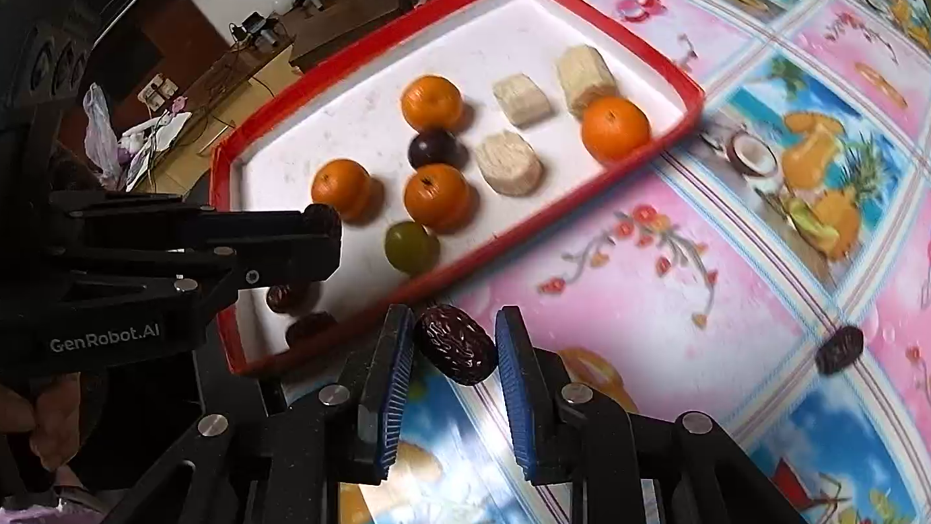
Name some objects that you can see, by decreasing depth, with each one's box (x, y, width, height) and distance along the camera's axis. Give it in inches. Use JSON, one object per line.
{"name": "dark purple plum", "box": [407, 128, 56, 42], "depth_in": 8.7}
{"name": "green round fruit", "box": [384, 221, 55, 55], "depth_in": 7.9}

